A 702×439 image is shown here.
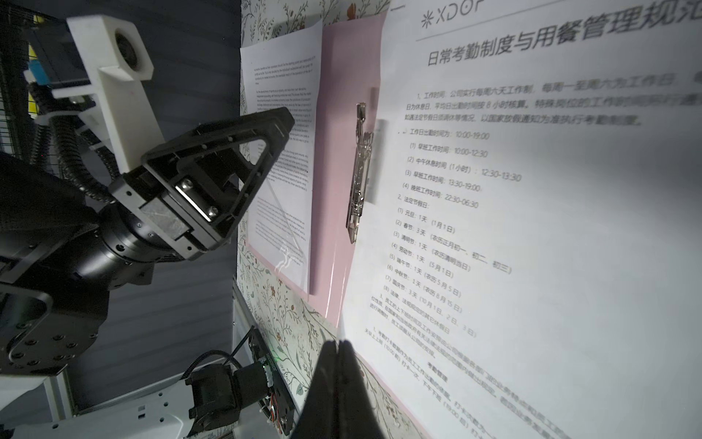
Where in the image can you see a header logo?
(452,13)

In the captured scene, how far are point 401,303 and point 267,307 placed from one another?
37.2 centimetres

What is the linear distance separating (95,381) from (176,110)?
64.2cm

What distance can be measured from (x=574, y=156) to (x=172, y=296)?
795mm

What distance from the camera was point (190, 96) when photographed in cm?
54.2

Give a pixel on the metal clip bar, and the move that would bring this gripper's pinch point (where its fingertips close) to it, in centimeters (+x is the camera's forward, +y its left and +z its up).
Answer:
(361, 171), offset (11.8, -2.0, 8.5)

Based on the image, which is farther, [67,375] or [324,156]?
[67,375]

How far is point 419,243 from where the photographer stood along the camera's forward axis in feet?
0.613

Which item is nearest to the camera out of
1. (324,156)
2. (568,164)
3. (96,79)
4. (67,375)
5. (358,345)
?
(568,164)

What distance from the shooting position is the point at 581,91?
0.376 feet

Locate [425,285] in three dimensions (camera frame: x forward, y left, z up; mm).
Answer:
(187, -66, -51)

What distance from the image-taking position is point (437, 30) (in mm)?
163

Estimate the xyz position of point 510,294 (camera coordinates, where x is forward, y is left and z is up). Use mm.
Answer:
(143, -100, -44)

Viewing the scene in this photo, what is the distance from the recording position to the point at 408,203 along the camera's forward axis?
19.2 centimetres

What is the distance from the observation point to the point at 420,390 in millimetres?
197

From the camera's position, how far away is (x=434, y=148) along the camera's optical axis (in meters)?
0.173

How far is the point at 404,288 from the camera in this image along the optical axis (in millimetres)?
202

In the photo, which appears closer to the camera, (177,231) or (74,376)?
(177,231)

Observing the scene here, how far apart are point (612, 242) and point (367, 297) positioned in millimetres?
171
